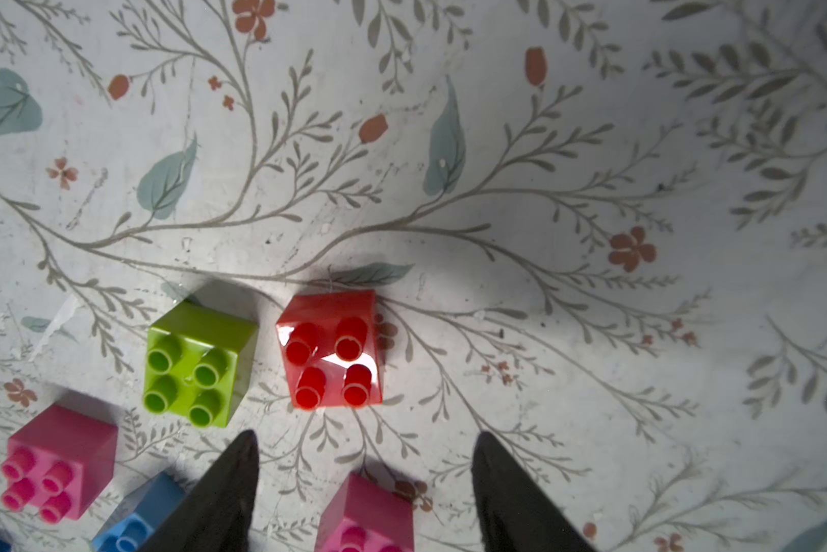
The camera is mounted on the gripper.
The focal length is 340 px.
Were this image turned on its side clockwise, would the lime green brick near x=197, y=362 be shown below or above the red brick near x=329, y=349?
above
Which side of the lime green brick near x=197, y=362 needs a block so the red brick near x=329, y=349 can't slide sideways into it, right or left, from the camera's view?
right
